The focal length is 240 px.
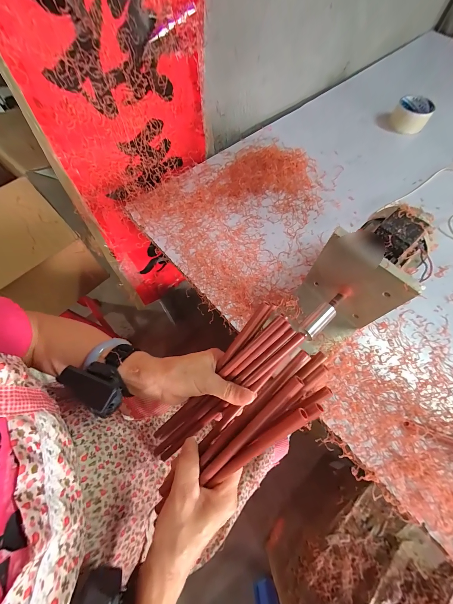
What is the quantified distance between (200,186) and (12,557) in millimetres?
557

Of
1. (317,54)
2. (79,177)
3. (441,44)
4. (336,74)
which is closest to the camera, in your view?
(79,177)

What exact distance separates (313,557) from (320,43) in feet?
3.98

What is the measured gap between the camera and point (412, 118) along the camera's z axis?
560mm

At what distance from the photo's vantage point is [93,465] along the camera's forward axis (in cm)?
28.2

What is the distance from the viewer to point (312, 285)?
0.38 m

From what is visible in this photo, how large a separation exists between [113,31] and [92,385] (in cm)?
42.9

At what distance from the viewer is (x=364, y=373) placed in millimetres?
352

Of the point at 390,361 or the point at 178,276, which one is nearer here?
the point at 390,361

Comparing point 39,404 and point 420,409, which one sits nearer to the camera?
point 39,404

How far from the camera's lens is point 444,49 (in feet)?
2.68

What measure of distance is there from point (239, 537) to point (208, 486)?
0.92 meters

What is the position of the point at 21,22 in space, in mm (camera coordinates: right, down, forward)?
(-228, -311, 264)

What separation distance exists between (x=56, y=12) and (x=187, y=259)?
0.32 meters

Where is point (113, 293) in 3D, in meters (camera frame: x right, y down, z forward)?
(-0.584, -0.045, 1.222)

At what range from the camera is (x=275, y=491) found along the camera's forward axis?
0.91 m

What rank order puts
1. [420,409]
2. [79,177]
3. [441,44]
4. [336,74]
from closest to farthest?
1. [420,409]
2. [79,177]
3. [336,74]
4. [441,44]

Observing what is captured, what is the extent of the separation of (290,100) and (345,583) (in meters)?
1.18

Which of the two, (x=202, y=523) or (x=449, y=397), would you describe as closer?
(x=202, y=523)

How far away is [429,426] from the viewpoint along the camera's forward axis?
32.0 centimetres

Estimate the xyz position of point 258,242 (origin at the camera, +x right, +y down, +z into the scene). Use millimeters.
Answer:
(62, -114, 453)

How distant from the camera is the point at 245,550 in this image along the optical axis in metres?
0.85

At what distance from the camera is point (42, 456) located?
0.20 metres
